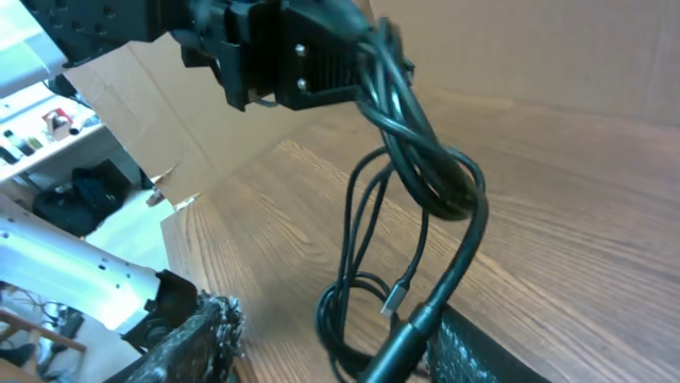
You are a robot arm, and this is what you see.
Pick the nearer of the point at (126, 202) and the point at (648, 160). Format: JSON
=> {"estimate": "point at (648, 160)"}
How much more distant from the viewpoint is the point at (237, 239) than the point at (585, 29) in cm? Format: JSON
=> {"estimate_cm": 17.1}
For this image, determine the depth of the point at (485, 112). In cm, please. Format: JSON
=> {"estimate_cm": 76.4}
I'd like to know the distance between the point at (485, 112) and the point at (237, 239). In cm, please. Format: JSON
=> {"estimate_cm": 61.1}
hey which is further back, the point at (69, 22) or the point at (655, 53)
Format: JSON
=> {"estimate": "point at (655, 53)"}
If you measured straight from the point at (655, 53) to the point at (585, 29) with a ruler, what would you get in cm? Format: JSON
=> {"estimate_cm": 10.5}
